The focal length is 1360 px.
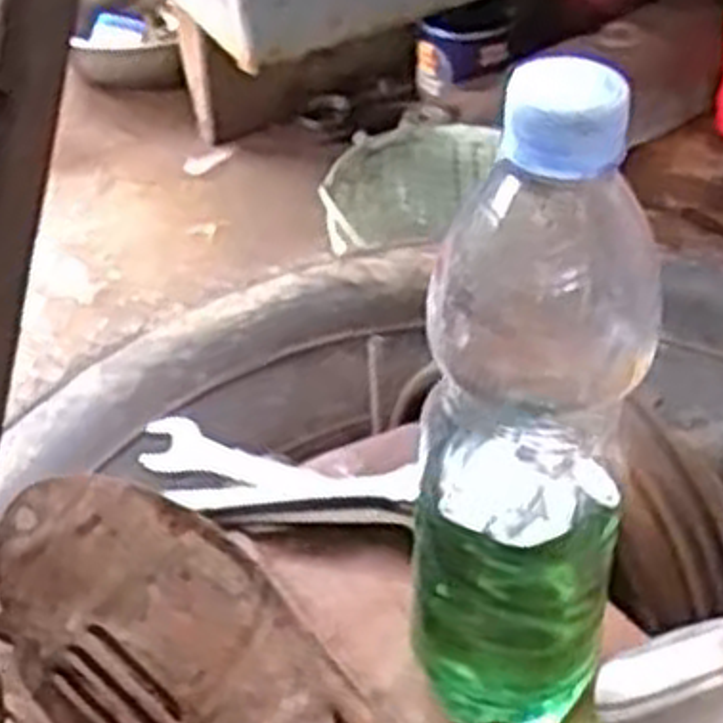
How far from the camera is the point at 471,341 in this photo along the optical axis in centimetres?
38.6

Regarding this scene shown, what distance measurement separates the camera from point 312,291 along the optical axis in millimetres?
796

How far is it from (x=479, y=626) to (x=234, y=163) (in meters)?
0.804

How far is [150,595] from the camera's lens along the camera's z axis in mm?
482

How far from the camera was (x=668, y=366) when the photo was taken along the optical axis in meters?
0.776

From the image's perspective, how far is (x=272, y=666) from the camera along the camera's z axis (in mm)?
463

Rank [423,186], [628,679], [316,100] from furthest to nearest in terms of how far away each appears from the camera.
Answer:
[316,100], [423,186], [628,679]

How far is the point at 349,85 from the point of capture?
1250 millimetres

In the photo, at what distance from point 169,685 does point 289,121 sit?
0.851 metres

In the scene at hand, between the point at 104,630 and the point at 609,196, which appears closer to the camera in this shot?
the point at 609,196

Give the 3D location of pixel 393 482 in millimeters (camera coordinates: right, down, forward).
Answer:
(13, 49, 554)

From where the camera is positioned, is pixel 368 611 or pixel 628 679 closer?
pixel 628 679

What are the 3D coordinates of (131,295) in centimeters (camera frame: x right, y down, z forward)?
(-18.2, -5.3, 108.6)

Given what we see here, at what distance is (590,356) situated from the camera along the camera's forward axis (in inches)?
15.01

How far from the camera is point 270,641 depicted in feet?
1.518

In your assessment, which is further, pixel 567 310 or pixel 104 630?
pixel 104 630

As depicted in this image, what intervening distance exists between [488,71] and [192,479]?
2.230 feet

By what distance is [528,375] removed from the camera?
389 millimetres

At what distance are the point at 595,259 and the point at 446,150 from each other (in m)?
0.656

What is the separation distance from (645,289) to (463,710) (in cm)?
18.0

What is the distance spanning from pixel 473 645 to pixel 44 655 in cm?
15.0

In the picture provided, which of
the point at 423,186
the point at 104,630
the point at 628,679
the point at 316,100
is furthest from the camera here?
the point at 316,100

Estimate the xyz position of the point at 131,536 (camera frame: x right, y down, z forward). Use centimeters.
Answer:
(-8.0, 6.1, 48.8)
